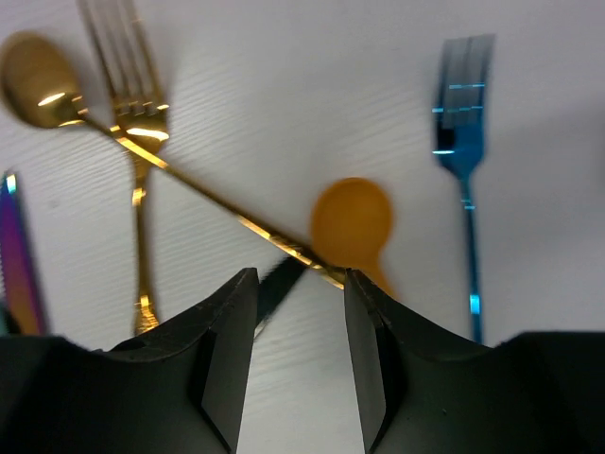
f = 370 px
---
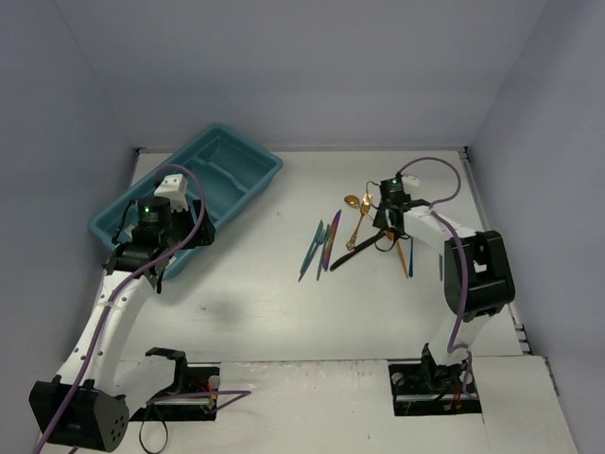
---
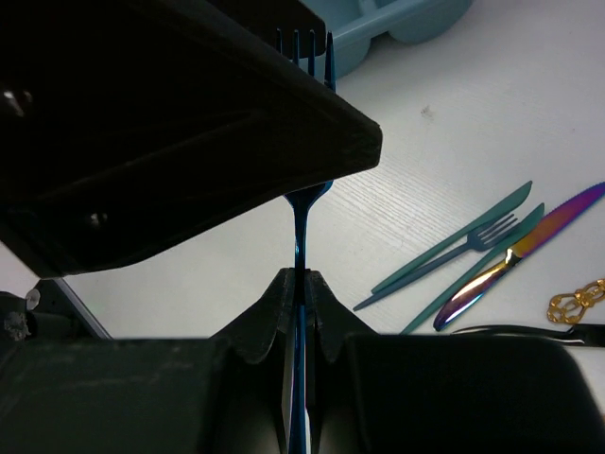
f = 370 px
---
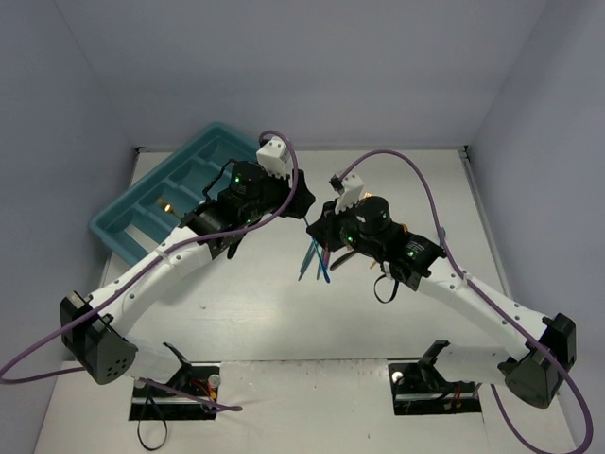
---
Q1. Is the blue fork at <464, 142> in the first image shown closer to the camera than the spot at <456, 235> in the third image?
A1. yes

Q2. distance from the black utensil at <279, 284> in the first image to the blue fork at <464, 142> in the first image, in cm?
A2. 11.2 cm

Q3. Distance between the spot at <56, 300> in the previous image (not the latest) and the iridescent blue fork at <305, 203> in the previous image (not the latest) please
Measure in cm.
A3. 51.4 cm

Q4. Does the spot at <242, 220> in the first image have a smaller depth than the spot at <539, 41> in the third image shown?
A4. yes

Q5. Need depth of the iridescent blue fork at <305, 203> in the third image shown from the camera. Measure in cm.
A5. 13.8 cm

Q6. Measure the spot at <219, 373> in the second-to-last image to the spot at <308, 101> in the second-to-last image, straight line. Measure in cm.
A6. 6.4 cm

